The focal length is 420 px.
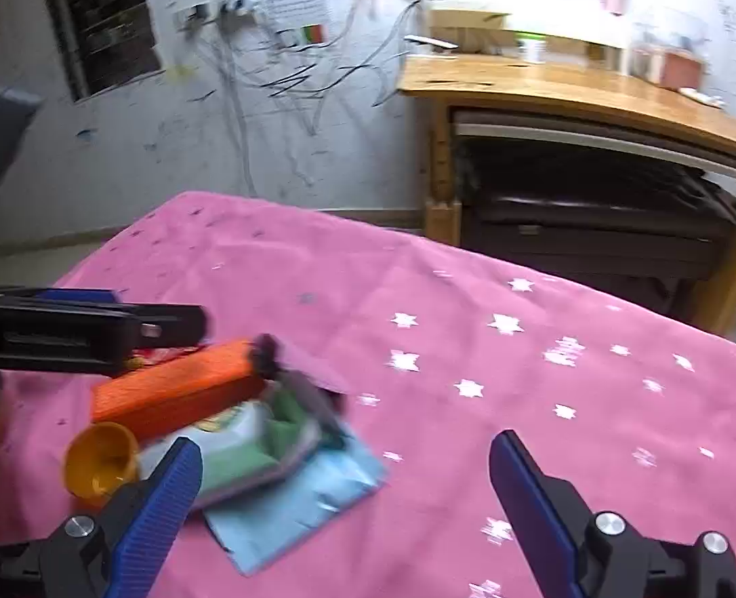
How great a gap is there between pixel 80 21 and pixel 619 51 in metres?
2.16

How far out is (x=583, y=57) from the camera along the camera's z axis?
45.41 inches

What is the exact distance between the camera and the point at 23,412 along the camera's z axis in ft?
0.62

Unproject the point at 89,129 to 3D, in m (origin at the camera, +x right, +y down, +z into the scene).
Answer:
(-1.315, -0.852, 1.558)

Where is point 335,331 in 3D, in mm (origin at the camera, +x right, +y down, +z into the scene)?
(-18, 18, 229)

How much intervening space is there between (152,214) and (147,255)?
8.9 cm

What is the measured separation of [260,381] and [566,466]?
5.65 inches

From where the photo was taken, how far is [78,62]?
4.350 feet

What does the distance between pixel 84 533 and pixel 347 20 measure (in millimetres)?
1534

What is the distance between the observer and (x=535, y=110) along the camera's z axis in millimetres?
766

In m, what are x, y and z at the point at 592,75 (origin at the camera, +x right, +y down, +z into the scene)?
(0.697, -0.697, 1.011)

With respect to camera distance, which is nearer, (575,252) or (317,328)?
(317,328)

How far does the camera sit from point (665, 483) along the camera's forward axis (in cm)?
13.9

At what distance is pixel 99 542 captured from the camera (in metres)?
0.06

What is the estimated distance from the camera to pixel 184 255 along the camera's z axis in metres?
0.31

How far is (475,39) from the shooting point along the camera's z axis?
1.19 meters

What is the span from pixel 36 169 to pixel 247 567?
8.354 feet

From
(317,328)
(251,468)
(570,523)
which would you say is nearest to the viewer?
(570,523)

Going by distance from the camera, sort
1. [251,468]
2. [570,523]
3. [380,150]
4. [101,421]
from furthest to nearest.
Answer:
[380,150] → [101,421] → [251,468] → [570,523]

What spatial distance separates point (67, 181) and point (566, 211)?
228.9 centimetres

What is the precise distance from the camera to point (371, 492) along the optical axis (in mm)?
155

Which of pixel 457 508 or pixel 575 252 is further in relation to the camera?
pixel 575 252

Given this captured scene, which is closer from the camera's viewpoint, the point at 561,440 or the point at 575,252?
the point at 561,440
